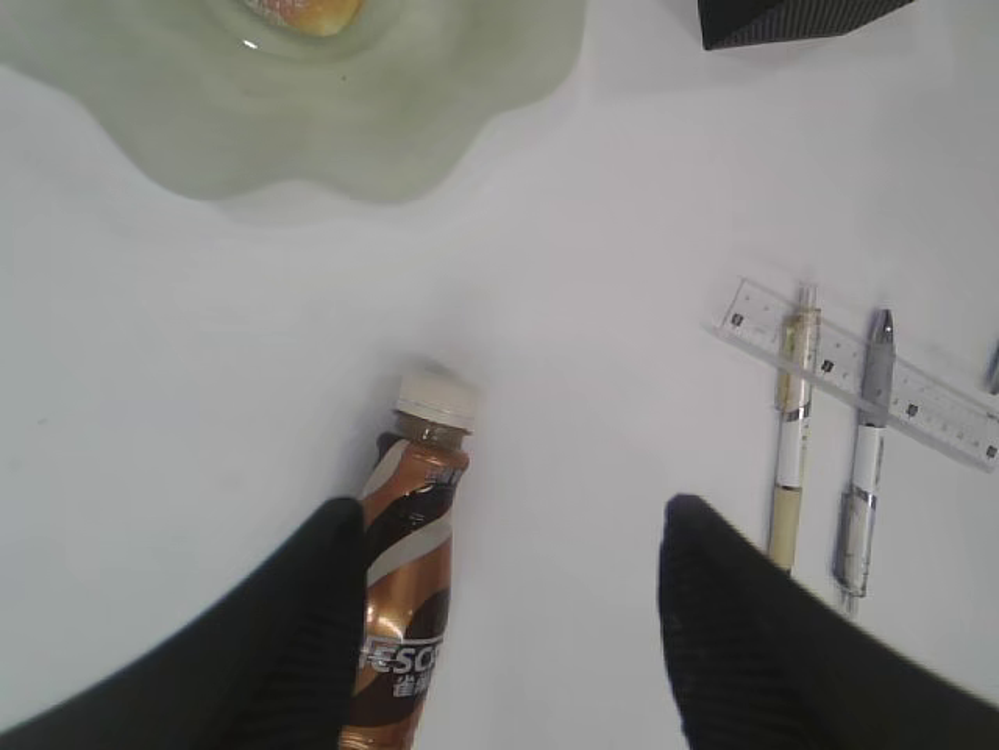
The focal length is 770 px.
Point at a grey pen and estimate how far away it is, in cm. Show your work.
Location: (851, 563)
Endpoints: (846, 604), (883, 310)
Size in pixels = √((883 − 846)² + (604 − 310)²) = 296 px
Physical size ≈ 14.4 cm
Distance = focal length × physical size ÷ size in pixels = 770 × 14.4 ÷ 296 = 37.5 cm
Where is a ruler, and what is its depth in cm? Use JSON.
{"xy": [927, 410], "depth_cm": 37.8}
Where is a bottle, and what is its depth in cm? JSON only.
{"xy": [408, 496], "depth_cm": 28.9}
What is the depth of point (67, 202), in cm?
29.8
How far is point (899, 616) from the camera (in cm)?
38.7
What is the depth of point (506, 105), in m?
0.327
